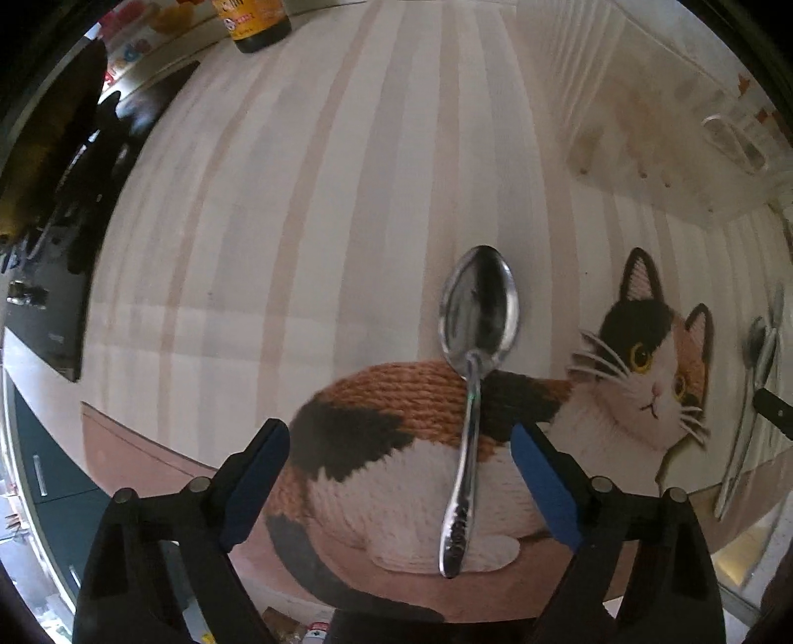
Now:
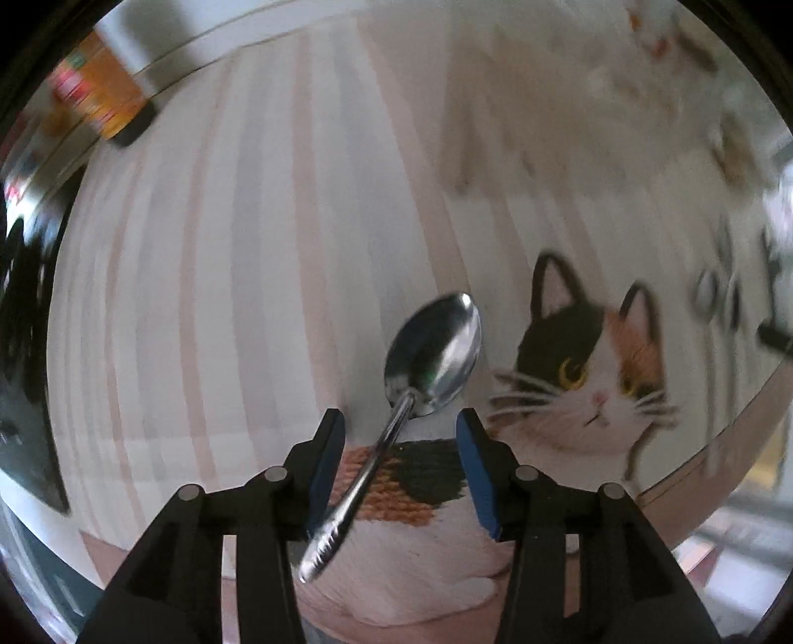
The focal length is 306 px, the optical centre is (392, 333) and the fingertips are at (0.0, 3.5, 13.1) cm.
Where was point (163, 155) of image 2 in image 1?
[298, 64]
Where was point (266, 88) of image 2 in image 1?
[415, 37]
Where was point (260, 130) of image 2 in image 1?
[408, 67]
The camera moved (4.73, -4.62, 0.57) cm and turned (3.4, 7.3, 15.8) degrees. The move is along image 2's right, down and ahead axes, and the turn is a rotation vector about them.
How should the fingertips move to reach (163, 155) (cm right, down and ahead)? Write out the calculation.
Same point in image 1: (298, 64)
Lens distortion: too large to triangulate
Estimated depth ≈ 16.6 cm
Right of the camera ≈ -19.1 cm
Down from the camera ≈ -14.8 cm
From the fingertips = (right, down, depth) - fingertips = (-19.1, -14.8, 16.6) - (0.0, 3.5, 13.1) = (-19.1, -18.3, 3.5) cm
Would closing now pinch that exact spot? no
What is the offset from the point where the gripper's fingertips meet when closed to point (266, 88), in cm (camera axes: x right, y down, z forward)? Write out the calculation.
Same point in image 1: (415, 37)
Lens distortion: too large to triangulate
Estimated depth ≈ 17.4 cm
Right of the camera ≈ -10.4 cm
Down from the camera ≈ -20.2 cm
From the fingertips = (right, down, depth) - fingertips = (-10.4, -20.2, 17.4) - (0.0, 3.5, 13.1) = (-10.4, -23.7, 4.3) cm
Would closing now pinch that exact spot? no
